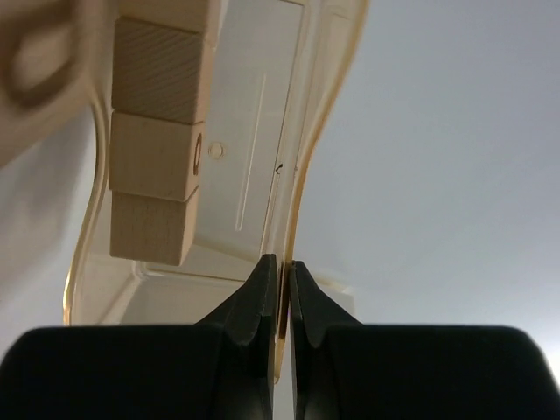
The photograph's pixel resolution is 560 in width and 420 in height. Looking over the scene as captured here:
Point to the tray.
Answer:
[302, 166]

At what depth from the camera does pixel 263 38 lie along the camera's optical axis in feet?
0.556

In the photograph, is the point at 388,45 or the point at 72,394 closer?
the point at 72,394

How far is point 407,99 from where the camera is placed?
544 millimetres

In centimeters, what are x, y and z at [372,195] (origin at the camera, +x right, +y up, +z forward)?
(17.5, 3.8, 70.0)

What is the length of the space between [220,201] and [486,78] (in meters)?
0.491

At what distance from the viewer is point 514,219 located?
66.8 centimetres

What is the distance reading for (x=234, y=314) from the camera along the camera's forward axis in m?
0.082

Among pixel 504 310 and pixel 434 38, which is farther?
pixel 504 310

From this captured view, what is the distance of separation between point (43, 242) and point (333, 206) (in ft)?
2.070

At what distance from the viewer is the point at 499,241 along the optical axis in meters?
0.715

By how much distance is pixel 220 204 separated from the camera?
194mm

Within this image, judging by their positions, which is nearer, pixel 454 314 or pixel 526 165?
pixel 526 165

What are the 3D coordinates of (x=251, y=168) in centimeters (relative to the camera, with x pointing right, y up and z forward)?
(-1.9, 2.5, 19.0)

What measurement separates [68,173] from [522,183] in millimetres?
696

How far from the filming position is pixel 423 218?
0.716 meters

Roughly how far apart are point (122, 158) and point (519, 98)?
584mm

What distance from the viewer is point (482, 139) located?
0.570 metres
